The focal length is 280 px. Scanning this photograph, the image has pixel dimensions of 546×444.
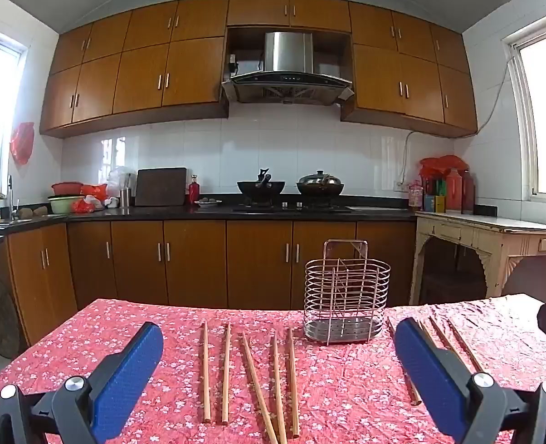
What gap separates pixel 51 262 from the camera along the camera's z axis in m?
1.327

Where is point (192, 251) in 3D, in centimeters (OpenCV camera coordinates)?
(-46.3, 16.6, 155.7)

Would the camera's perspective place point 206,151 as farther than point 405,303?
Yes

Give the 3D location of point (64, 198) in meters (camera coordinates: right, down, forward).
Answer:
(-1.616, -0.217, 1.730)

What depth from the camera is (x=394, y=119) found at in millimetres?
1847

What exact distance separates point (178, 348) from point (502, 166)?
2216 mm

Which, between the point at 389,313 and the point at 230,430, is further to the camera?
the point at 389,313

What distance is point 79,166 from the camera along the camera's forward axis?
2035 millimetres

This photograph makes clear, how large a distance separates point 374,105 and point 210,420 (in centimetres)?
193.3

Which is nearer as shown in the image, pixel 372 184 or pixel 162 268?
pixel 162 268

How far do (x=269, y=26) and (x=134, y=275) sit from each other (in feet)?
6.245

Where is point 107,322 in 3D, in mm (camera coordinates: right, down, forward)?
(-326, 190, 452)

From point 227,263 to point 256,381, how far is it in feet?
4.167

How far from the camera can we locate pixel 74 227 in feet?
4.987

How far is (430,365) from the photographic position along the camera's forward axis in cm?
7.5

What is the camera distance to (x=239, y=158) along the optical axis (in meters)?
2.076

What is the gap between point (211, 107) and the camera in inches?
69.41

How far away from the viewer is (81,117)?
1644 millimetres

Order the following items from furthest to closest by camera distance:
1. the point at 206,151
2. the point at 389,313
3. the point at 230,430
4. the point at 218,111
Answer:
the point at 206,151 > the point at 218,111 > the point at 389,313 > the point at 230,430

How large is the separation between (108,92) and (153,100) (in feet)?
1.361

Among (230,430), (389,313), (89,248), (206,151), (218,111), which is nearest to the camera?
(230,430)

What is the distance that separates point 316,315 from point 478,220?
0.958 m

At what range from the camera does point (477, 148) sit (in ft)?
5.831
